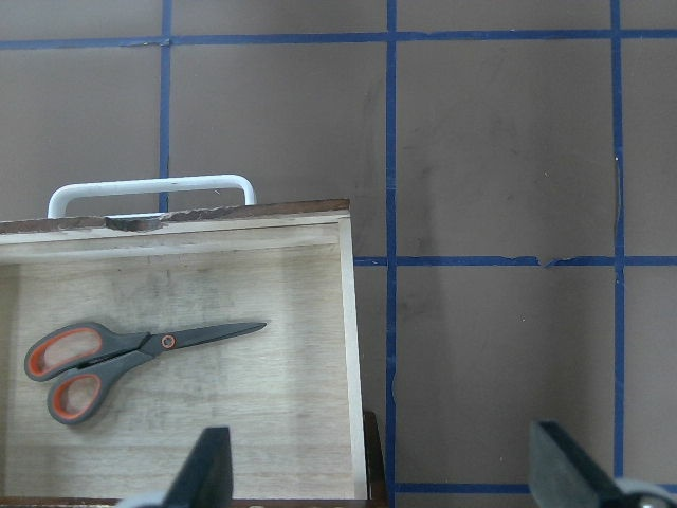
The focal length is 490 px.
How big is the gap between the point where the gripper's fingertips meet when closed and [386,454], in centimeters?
37.8

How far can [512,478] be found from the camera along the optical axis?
0.503 metres

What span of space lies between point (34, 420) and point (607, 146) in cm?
59.0

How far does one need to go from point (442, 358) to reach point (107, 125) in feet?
1.409

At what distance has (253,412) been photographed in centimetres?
39.3

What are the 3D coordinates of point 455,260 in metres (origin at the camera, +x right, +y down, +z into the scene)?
(0.119, 0.005, 0.508)

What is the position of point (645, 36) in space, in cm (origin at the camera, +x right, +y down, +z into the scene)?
(31.7, -22.7, 50.5)

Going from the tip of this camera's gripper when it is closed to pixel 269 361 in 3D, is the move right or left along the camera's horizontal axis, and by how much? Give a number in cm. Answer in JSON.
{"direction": "left", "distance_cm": 7.0}

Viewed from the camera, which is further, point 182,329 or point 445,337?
point 445,337

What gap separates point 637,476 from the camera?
1.639 feet

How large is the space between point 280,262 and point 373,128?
192 millimetres

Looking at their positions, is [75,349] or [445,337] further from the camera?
[445,337]

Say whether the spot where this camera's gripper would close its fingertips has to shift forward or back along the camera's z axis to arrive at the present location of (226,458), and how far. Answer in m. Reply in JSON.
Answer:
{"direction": "back", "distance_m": 0.019}

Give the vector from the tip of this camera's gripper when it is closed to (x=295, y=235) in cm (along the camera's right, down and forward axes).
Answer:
(-4.7, -7.4, 22.6)

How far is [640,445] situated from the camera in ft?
1.639

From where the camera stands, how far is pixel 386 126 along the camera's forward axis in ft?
1.680

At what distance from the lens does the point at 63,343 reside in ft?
1.319

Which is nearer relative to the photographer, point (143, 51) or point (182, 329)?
point (182, 329)

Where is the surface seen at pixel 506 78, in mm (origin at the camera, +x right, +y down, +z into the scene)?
(173, -184, 509)

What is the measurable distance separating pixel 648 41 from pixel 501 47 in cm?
15.2

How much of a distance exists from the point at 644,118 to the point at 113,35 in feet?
1.849

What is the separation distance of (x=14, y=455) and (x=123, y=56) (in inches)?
15.58

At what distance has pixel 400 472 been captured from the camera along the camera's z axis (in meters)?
0.506

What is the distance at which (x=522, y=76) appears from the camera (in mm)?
509

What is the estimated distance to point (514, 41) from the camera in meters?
0.509
